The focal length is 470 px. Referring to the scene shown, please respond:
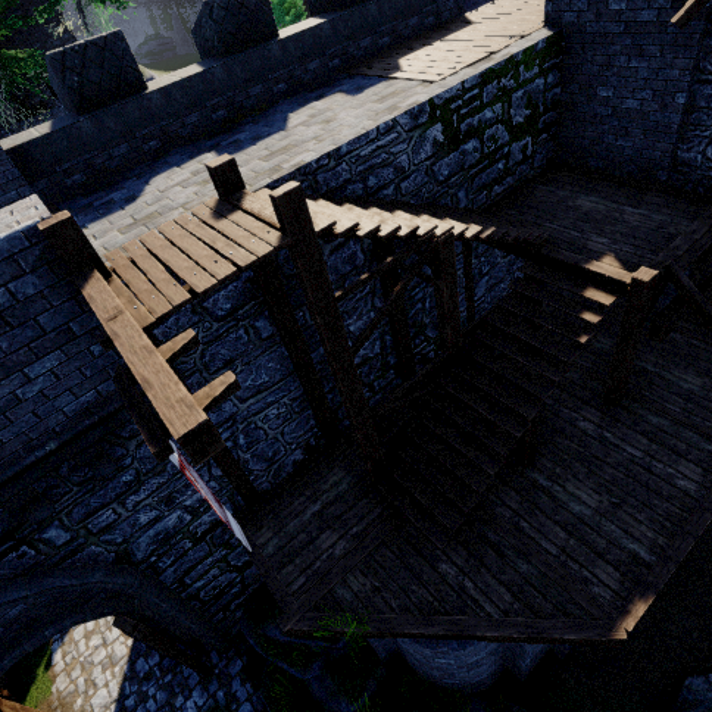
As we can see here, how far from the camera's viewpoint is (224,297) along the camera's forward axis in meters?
7.31

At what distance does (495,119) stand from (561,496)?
291 inches

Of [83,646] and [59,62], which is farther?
[83,646]

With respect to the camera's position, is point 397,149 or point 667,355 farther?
point 667,355

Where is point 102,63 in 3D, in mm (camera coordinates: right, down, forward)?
(-4427, -5094, 7925)

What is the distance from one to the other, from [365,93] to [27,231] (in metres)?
6.67

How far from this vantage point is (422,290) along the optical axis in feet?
34.0

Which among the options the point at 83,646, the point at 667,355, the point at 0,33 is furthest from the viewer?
the point at 0,33

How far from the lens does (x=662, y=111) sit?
350 inches

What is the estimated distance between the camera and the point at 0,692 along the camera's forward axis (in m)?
11.9

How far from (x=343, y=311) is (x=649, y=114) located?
7111 mm

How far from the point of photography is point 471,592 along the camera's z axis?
26.6 feet

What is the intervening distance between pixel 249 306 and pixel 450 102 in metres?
5.16

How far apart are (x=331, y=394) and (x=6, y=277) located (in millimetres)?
6259

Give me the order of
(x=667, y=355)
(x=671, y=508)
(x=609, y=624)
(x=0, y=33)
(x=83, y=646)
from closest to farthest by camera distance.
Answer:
(x=609, y=624), (x=671, y=508), (x=667, y=355), (x=83, y=646), (x=0, y=33)

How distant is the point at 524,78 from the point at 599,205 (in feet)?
9.75

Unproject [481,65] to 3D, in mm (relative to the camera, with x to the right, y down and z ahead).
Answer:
(2369, -5495, 8708)

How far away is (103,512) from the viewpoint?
783 cm

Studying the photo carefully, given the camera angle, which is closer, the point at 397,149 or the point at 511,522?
the point at 397,149

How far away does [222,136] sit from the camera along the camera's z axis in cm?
894

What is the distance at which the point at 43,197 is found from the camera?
8.10 metres

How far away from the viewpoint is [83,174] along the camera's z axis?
8297mm

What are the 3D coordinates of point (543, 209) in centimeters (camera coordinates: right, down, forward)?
(399, -313, 998)
